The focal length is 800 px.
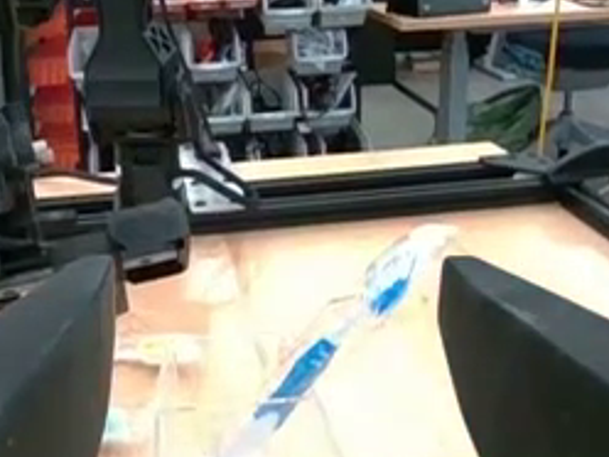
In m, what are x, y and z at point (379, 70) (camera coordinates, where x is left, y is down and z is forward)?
(-0.324, -0.705, 3.536)

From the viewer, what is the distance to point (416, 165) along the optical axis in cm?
80.5

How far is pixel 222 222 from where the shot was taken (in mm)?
688

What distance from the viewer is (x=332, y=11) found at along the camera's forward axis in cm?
216.7

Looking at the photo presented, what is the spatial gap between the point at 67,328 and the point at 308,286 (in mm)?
523

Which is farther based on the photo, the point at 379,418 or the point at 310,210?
the point at 310,210

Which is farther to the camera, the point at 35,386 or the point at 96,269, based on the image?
the point at 96,269

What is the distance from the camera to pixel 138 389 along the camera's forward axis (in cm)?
47.8

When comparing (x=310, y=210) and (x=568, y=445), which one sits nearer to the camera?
(x=568, y=445)

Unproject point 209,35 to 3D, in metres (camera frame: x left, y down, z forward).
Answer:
(0.272, -0.551, 2.213)

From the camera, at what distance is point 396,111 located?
138.29 inches

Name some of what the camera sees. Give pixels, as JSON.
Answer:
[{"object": "blue toothbrush", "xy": [332, 347]}]

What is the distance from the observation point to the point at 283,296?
0.589 meters

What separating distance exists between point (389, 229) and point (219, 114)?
63.18 inches

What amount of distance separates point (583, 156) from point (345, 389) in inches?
14.80

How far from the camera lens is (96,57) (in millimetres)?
601

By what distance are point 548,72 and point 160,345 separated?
2167mm

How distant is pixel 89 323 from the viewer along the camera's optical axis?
85 mm
